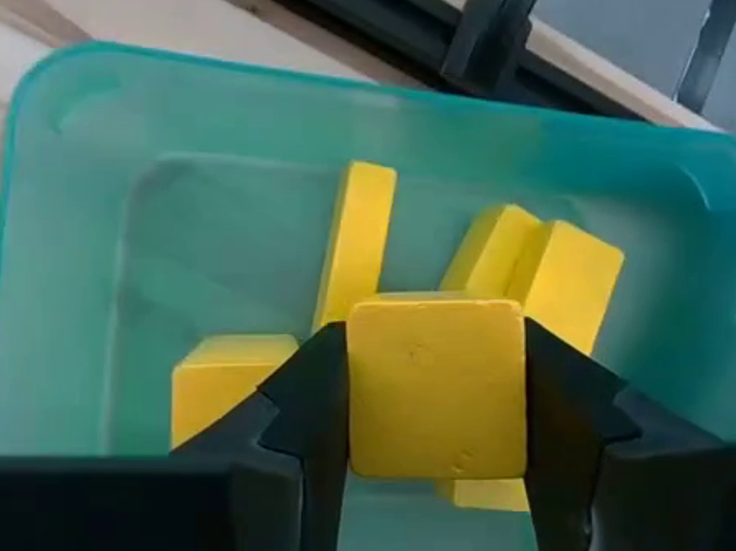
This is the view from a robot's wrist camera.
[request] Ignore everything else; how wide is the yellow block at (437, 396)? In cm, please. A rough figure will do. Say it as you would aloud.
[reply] Three centimetres.
